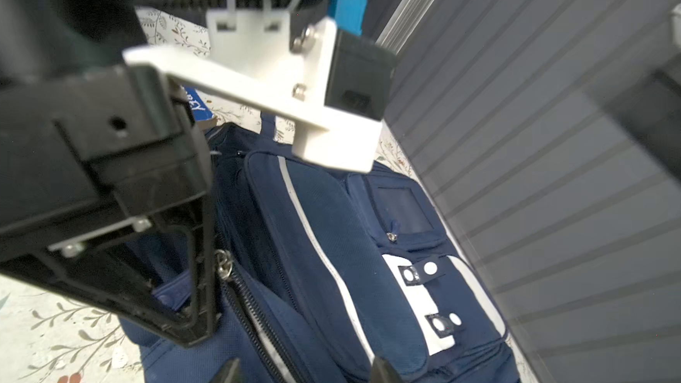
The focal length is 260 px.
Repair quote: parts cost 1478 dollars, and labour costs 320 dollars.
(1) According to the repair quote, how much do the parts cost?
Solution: 1478 dollars
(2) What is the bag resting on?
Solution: The bag is resting on a pale surface with a floral pattern.
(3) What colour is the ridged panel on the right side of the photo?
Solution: The ridged panel is grey.
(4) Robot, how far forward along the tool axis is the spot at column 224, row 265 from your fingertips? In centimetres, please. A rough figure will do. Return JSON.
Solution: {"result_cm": 4}
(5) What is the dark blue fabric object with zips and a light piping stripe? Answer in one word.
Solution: Bag
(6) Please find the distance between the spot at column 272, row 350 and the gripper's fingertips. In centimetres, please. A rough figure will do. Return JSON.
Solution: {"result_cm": 4}
